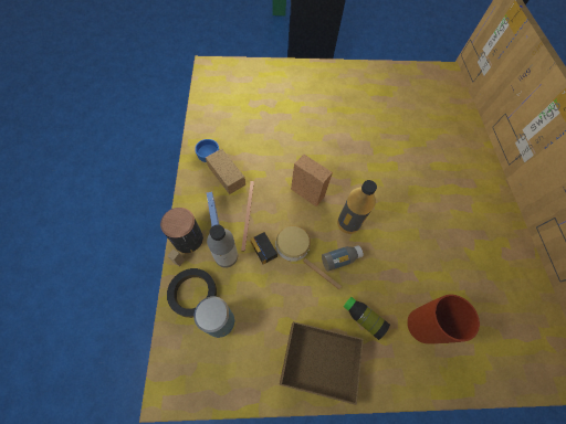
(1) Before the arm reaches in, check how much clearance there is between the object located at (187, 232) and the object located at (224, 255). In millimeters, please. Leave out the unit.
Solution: 42
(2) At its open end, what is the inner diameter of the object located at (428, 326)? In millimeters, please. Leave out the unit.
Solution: 80
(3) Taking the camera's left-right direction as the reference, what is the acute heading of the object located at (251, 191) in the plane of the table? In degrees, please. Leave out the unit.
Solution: 86
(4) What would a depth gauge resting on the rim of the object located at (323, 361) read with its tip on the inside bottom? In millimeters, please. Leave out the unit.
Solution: 51
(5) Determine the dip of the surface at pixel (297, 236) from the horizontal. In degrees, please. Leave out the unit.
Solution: 0
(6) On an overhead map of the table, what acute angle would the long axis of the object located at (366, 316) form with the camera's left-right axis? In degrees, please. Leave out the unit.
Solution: 41
